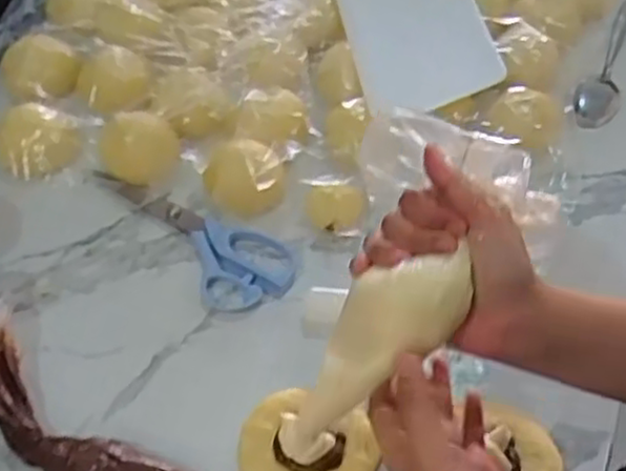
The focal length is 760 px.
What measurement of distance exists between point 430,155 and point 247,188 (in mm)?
232

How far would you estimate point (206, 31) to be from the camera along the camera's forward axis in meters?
0.684

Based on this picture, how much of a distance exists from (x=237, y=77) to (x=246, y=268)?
0.559ft

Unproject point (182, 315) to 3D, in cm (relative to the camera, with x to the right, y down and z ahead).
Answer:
(-9.5, 5.9, 56.2)

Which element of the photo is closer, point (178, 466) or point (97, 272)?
point (178, 466)

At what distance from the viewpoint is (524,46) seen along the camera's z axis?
0.668m

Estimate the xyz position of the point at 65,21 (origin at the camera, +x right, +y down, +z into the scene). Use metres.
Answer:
(-0.221, -0.192, 0.709)

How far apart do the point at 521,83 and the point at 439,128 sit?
0.818ft

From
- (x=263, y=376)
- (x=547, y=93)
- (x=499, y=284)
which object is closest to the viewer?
(x=499, y=284)

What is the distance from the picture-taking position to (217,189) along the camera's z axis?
0.605m

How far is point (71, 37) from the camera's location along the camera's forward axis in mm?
694

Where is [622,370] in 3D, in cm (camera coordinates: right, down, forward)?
(15.8, 6.9, 37.7)

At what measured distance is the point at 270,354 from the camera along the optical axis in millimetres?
545

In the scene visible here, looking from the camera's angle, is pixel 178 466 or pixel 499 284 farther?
pixel 178 466

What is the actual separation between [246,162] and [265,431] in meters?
0.210

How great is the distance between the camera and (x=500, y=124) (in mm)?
627

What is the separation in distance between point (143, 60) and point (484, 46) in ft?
1.004

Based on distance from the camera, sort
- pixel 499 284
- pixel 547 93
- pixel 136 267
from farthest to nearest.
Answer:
1. pixel 547 93
2. pixel 136 267
3. pixel 499 284

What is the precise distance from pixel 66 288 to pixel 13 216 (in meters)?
0.116

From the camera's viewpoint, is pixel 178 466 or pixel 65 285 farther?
pixel 65 285

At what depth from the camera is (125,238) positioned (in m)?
0.606

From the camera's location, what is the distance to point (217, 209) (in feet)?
1.990

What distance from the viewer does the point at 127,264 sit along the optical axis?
1.954 feet
